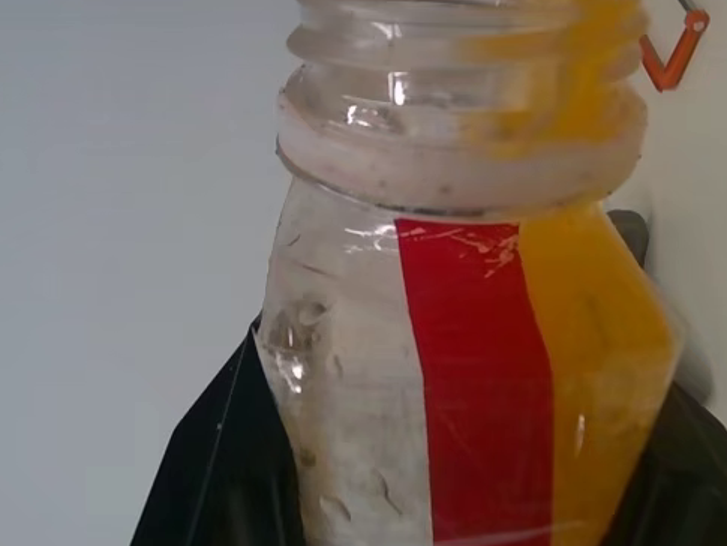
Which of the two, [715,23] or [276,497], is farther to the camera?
[715,23]

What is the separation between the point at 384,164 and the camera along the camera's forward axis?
0.064 meters

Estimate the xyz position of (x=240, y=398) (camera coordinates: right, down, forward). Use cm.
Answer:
(-1.4, 1.4, 6.7)

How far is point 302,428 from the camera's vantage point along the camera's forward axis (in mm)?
67

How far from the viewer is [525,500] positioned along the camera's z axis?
63mm

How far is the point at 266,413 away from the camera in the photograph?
0.217ft

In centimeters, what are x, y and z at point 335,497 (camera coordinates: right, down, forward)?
(-0.3, 2.5, 6.8)

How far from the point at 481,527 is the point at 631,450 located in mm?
18

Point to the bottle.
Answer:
(472, 387)

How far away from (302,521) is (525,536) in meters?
0.025

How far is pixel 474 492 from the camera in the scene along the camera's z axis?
0.064m

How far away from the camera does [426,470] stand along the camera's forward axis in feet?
0.211

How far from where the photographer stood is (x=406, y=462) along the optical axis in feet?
0.212

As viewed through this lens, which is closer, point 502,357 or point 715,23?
point 502,357

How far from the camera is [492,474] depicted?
6.3cm

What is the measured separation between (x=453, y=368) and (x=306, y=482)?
22 millimetres
